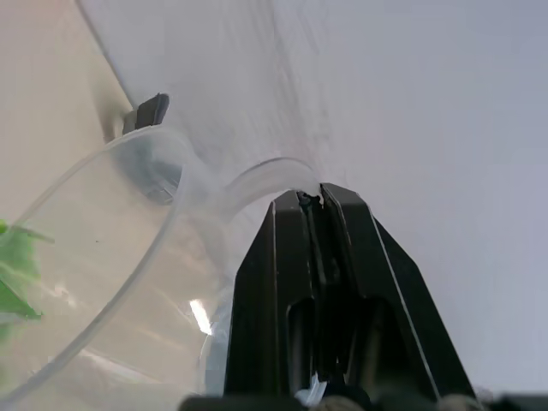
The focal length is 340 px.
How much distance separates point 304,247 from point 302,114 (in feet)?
1.722

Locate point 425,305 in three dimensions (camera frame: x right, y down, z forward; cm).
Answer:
(2.8, 1.9, 6.1)

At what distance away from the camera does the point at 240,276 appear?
6.6 centimetres

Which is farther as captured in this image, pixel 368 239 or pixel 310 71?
pixel 310 71

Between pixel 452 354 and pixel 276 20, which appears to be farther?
pixel 276 20

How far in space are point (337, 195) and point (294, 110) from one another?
508 millimetres

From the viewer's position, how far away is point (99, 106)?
0.437 meters

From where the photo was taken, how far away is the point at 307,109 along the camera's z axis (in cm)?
55.6

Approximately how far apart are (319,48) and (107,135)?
325 millimetres

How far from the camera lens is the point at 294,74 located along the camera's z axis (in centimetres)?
52.5

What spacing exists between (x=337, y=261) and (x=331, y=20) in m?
0.486

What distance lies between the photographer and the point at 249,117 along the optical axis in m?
0.583

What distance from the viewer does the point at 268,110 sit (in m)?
0.571

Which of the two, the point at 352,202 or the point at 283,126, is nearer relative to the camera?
the point at 352,202

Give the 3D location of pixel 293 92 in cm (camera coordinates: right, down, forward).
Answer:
(3.1, -17.9, 54.6)

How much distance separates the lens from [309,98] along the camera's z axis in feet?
1.782

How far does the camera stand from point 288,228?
0.069m

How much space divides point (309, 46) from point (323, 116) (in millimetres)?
113

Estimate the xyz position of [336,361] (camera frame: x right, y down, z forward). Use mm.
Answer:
(13, 33, 68)

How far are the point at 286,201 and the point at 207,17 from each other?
0.508m

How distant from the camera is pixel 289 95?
549mm
